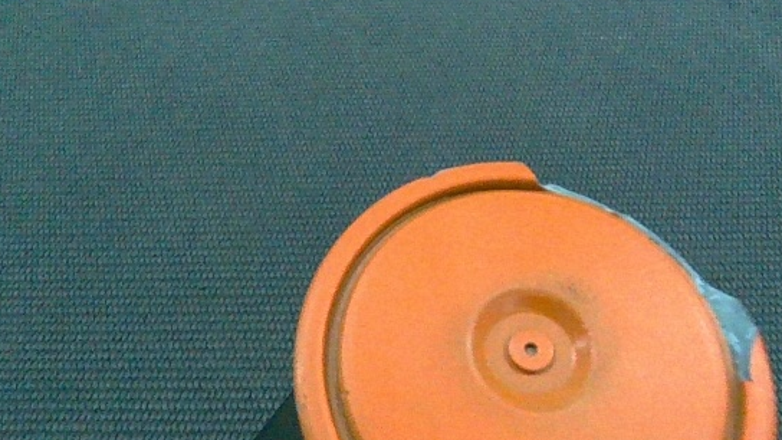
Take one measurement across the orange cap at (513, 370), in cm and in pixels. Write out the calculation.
True size ~ 5.5 cm
Endpoints: (295, 370), (769, 370)
Size in the image = 769 - 295 = 474 px
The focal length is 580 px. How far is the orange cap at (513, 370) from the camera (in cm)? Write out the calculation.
Distance = focal length * true size / size in the image = 580 * 5.5 / 474 = 6.7 cm
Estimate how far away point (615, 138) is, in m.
0.180
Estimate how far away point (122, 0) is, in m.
0.225
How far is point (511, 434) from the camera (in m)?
0.063
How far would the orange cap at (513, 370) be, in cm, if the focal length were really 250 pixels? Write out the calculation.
Distance = focal length * true size / size in the image = 250 * 5.5 / 474 = 2.9 cm
